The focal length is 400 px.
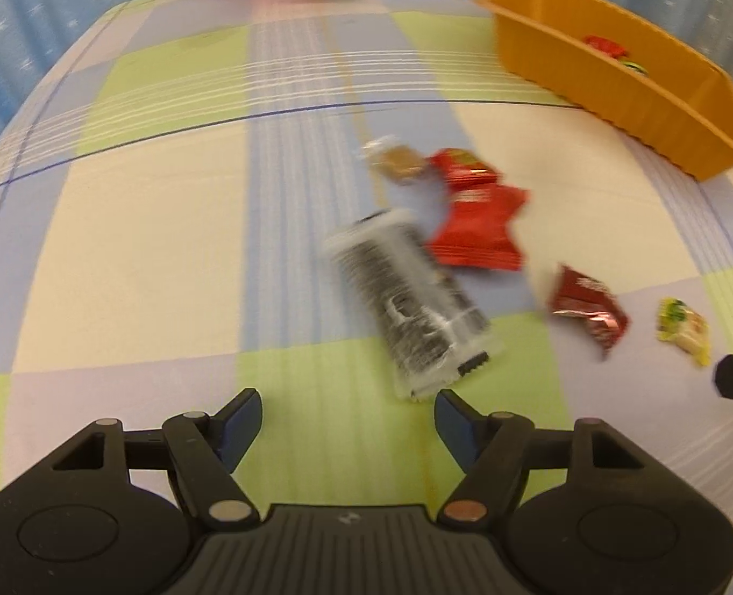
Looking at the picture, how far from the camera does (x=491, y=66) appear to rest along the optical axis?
30.2cm

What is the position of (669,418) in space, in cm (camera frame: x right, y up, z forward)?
(16.5, -6.5, 16.4)

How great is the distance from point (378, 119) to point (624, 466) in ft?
0.824

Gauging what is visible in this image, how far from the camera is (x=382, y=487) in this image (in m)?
0.152

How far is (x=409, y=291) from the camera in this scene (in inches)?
6.75

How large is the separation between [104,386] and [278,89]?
0.240 metres

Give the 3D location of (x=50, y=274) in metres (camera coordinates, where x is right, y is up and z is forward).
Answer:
(-0.197, 0.015, 0.194)

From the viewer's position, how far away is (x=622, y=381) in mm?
174

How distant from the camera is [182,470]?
0.229 feet

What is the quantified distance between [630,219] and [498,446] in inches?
8.84

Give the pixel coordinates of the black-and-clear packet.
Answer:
[410, 303]

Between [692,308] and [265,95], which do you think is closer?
[692,308]

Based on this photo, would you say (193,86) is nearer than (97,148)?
No

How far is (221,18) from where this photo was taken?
350 mm

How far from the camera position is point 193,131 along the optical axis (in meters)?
0.251

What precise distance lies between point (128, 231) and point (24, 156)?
19.3 cm

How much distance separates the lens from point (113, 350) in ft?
0.573

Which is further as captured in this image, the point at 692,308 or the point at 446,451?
the point at 692,308
